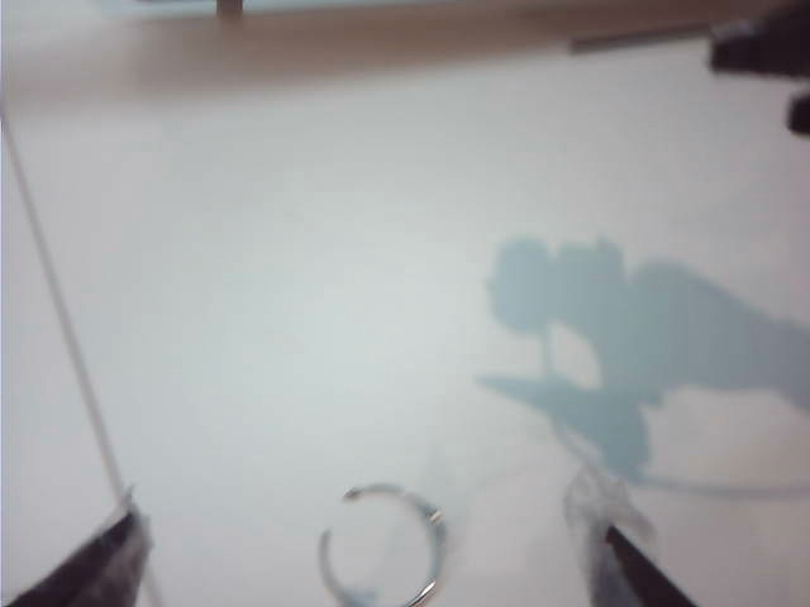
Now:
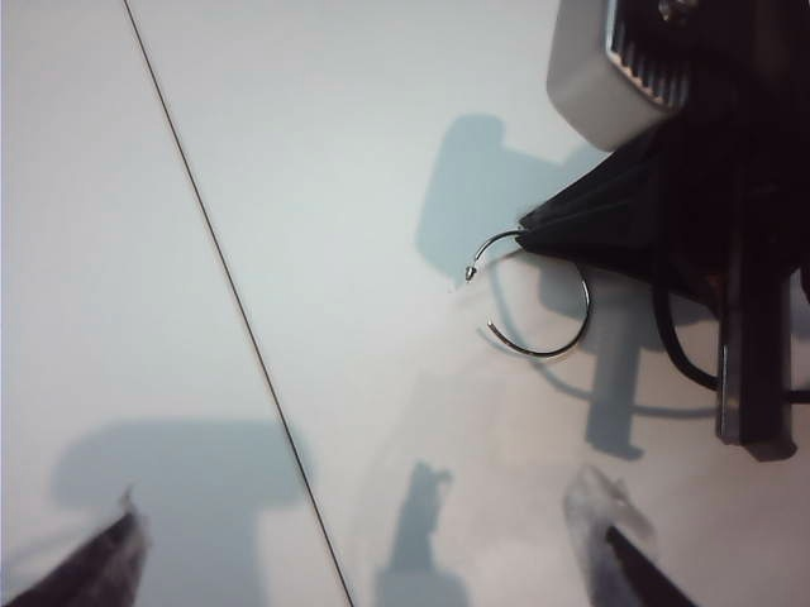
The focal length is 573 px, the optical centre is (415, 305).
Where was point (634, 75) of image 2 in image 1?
moved
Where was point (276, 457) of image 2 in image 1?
out of view
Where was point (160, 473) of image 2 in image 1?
out of view
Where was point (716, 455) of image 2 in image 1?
out of view
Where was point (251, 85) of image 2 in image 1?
[173, 357]
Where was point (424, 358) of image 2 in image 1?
out of view
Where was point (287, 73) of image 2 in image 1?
[207, 345]
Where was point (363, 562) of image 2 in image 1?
out of view
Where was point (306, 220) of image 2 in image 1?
[217, 481]
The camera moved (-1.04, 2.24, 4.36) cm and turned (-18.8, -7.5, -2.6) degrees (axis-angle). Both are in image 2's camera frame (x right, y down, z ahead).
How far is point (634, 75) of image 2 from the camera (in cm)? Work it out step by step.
Match in image 1: it moved, so can't triangulate
Estimated depth ≈ 12.7 cm
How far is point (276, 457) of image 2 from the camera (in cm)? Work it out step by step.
Match in image 1: out of view, so can't triangulate
Estimated depth ≈ 21.5 cm
